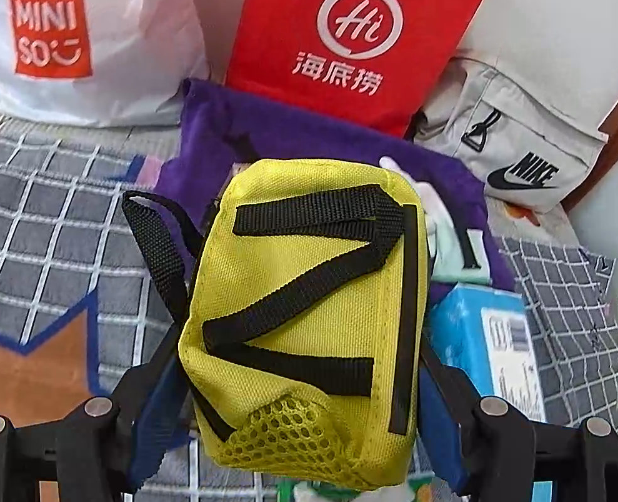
Judging by eye, point (359, 248) is eleven centimetres from the camera.
The distance between the lens and point (357, 431) is nine centimetres.
As for the yellow pouch at (308, 324) and point (251, 107), the farther away is point (251, 107).
Comparing point (367, 316) with point (97, 336), the object at greater depth is point (97, 336).
